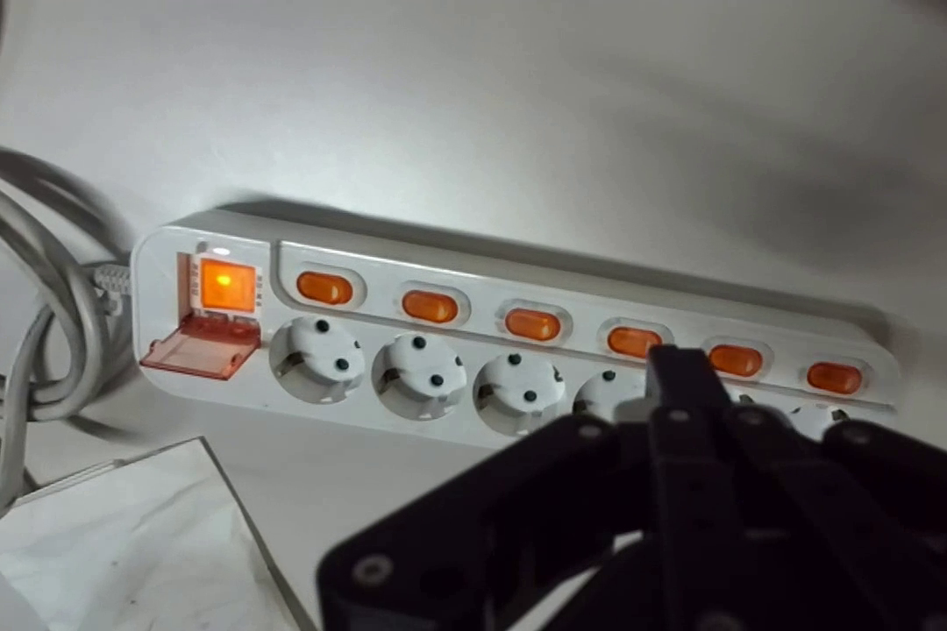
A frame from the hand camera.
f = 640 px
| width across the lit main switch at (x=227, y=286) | 23 millimeters |
